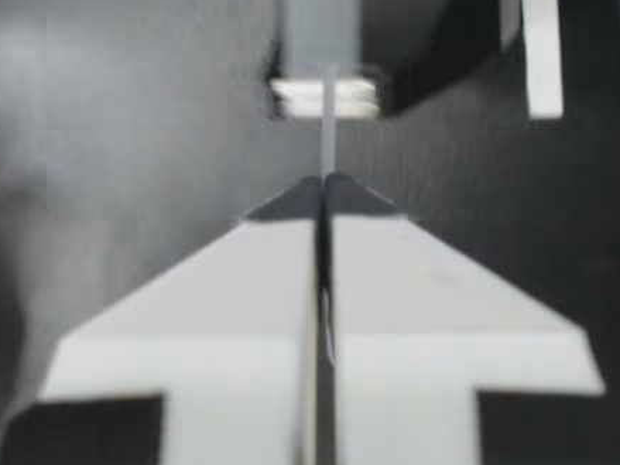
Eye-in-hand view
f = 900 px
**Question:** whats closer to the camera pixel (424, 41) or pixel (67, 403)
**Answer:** Pixel (67, 403).

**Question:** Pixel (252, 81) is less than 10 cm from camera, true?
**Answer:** No.

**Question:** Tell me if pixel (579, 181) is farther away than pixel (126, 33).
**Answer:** No.

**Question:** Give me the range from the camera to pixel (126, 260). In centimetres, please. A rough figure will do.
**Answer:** 35 cm.

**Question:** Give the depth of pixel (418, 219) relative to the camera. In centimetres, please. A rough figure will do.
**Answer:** 27 cm.

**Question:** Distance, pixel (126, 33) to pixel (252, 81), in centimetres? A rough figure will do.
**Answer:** 6 cm.

